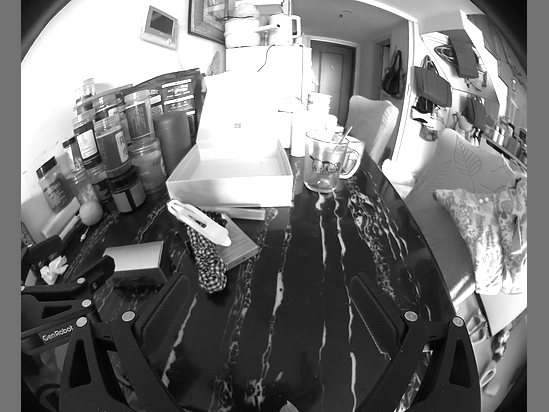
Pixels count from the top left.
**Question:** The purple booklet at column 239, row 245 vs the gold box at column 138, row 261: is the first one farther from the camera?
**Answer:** Yep.

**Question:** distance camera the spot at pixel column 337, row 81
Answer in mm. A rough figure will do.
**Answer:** Roughly 3005 millimeters from the viewpoint.

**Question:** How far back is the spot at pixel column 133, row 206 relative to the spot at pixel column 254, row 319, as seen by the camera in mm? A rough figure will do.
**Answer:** It's 134 millimeters farther away.

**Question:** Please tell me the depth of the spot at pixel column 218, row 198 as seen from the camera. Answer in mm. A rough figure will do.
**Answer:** Its depth is about 329 millimeters.

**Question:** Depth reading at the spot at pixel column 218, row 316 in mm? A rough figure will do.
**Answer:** Its depth is about 188 millimeters.

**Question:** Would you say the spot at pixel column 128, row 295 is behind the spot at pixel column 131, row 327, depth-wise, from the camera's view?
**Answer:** Yep.

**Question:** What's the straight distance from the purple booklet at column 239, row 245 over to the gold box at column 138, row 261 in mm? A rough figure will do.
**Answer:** It's about 134 millimeters.

